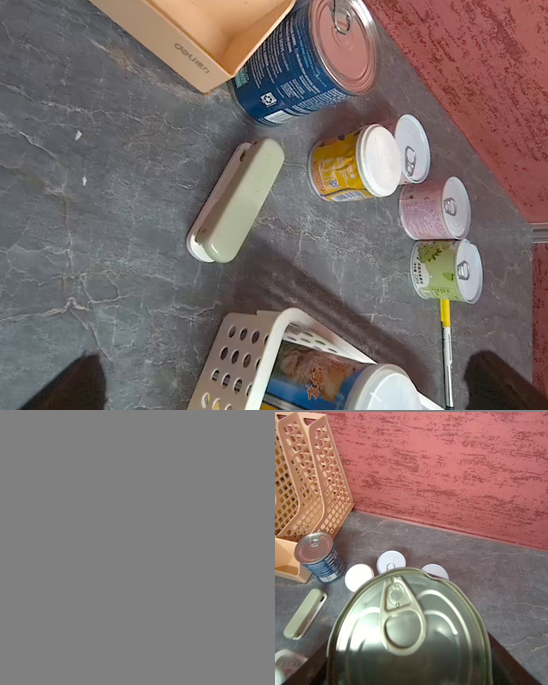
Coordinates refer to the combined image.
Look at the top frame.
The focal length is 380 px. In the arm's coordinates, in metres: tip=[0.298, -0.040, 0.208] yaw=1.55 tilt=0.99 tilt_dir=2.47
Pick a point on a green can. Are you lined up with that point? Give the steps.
Green can: at (444, 270)
Spot straight below the gripper: (70, 307)
Gap right in the picture: about 0.404 m
Gap up in the picture: about 0.016 m
Picture right, in the arm's axes = (cos(yaw), sin(yaw)) = (cos(1.55), sin(1.55)) = (0.021, 1.000)
Picture up, in the arm's axes = (-sin(yaw), cos(yaw)) = (-1.000, 0.021)
Move = gap right * picture right + gap up * picture up = 0.404 * (0.021, 1.000) + 0.016 * (-1.000, 0.021) = (-0.008, 0.404) m
Target = tip + move = (0.298, -0.040) + (-0.008, 0.404) = (0.290, 0.364) m
Length of the move = sqrt((-0.008)^2 + 0.404^2) = 0.404 m
Lined up (within 0.02 m)? 0.404 >= 0.02, so no
